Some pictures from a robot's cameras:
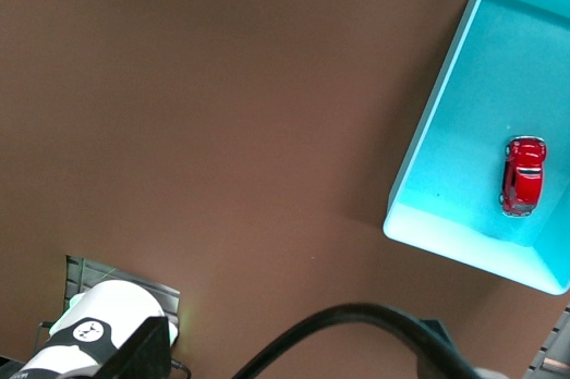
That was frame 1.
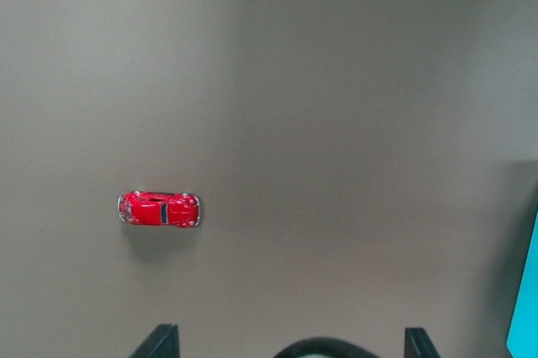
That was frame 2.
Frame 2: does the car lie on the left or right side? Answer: Left
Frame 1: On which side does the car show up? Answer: Right
